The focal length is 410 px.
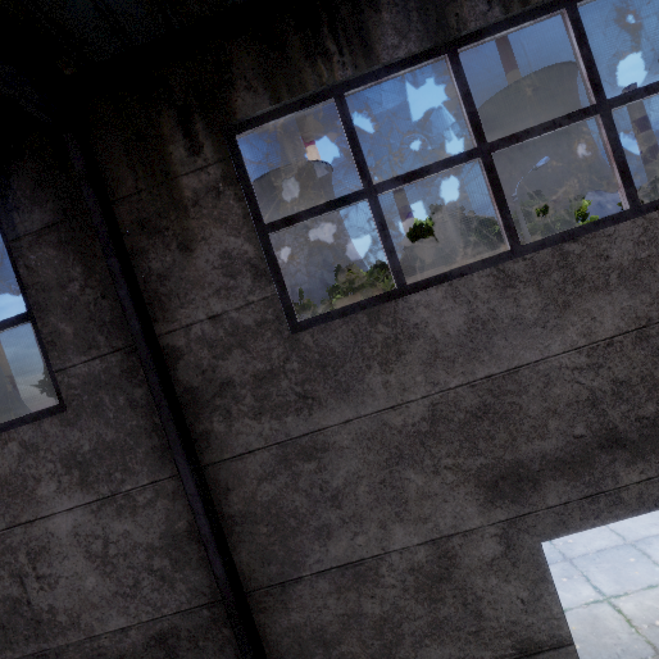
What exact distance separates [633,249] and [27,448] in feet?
20.1

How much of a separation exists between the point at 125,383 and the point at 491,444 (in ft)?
11.8

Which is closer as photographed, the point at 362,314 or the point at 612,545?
the point at 362,314

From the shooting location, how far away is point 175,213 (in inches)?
156

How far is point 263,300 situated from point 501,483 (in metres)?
2.84

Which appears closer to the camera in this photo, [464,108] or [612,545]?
[464,108]

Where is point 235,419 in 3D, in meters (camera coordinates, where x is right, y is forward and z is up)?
(-0.93, 3.95, -0.89)

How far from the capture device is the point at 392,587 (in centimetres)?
391

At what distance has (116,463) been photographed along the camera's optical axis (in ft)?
13.1

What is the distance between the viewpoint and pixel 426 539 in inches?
154

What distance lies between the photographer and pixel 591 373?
3.87m

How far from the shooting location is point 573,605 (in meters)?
5.88

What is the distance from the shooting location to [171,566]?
397 cm

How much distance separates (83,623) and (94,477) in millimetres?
1540

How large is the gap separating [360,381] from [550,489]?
202 centimetres

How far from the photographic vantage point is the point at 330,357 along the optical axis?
3.92m

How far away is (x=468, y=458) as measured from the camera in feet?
12.8

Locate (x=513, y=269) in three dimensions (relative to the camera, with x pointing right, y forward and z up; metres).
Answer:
(1.68, 3.88, 0.54)

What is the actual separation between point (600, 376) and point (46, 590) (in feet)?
19.2

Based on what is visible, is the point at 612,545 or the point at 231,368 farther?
the point at 612,545

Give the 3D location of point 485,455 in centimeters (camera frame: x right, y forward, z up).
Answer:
(146, 389, -120)
